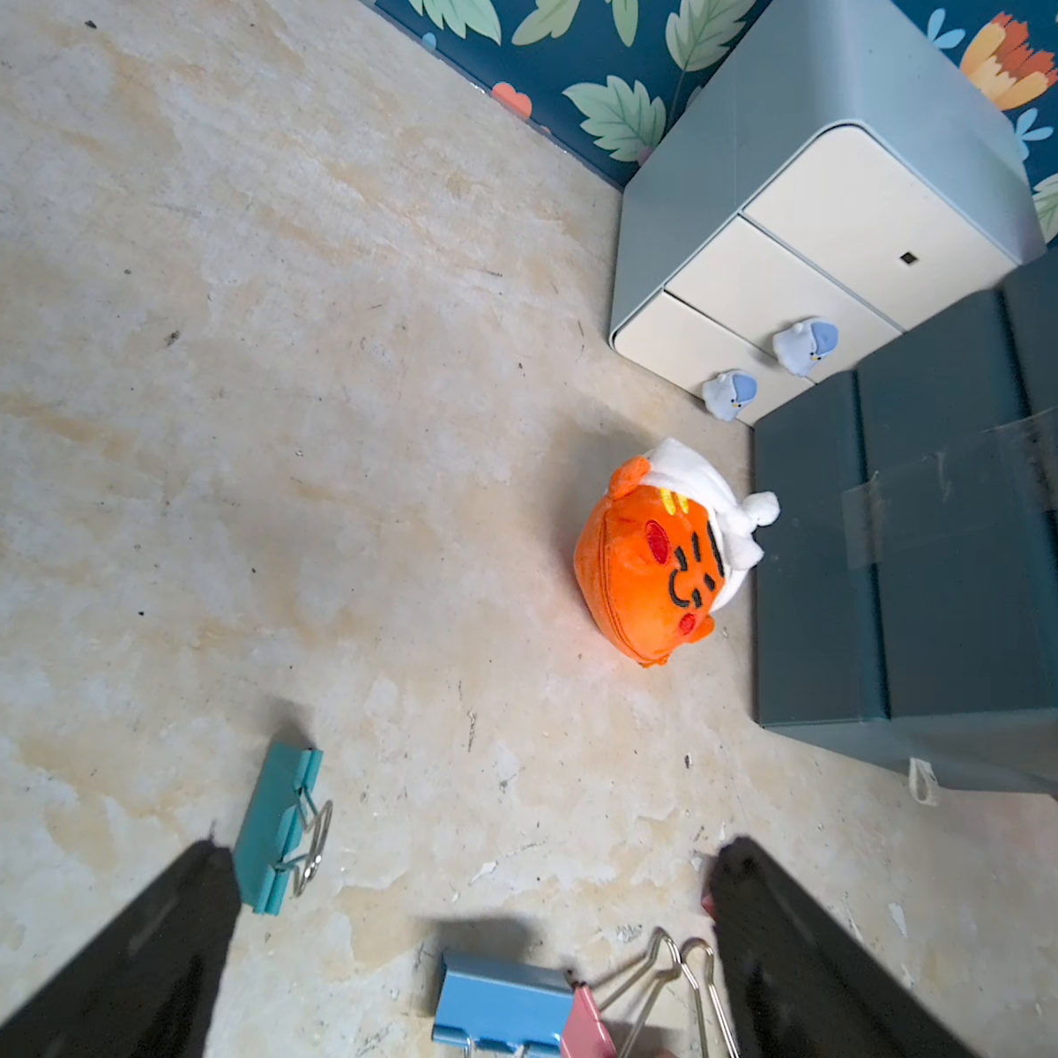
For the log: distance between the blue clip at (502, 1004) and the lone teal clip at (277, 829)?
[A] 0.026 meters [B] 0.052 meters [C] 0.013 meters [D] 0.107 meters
D
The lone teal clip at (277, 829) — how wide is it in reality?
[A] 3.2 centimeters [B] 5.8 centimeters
A
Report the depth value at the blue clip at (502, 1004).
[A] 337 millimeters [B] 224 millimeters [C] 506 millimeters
B
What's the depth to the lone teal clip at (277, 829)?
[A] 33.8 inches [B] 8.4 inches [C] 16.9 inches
B
